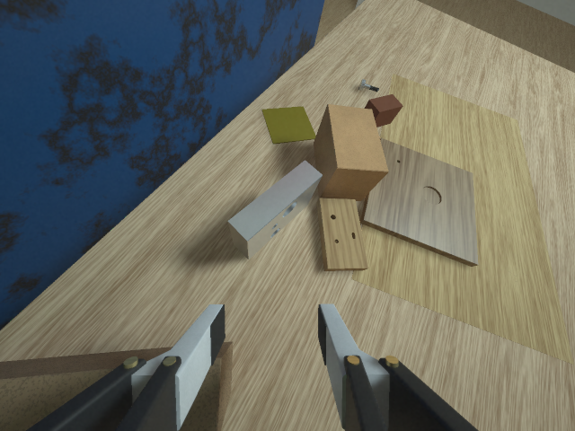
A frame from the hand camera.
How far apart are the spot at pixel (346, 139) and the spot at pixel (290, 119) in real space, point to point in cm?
~14.2 cm
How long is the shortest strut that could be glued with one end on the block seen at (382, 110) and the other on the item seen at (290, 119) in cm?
~10.0 cm
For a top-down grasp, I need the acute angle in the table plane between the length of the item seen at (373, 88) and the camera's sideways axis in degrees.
~15 deg
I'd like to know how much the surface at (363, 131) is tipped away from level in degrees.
~0 deg
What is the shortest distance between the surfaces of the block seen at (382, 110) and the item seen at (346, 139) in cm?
~6.1 cm
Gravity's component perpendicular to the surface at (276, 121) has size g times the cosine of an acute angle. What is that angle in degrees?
~0 deg
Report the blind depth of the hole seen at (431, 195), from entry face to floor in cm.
~0.4 cm
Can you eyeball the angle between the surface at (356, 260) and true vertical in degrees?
~90 deg
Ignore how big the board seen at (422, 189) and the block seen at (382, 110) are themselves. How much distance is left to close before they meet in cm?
~3.0 cm
